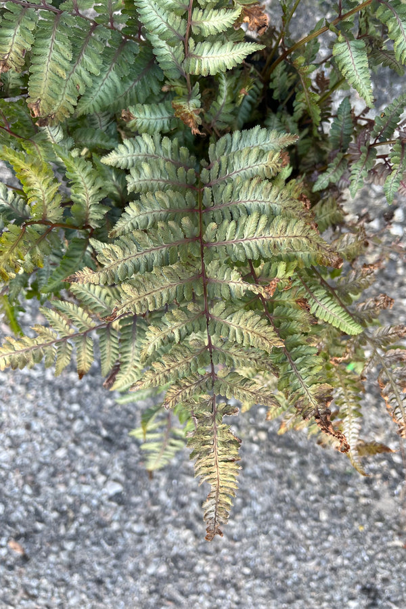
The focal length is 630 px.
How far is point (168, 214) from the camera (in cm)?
48.8
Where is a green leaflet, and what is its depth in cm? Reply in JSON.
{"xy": [216, 56], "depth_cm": 46.7}
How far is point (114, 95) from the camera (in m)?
0.510
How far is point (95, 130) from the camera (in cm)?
52.7
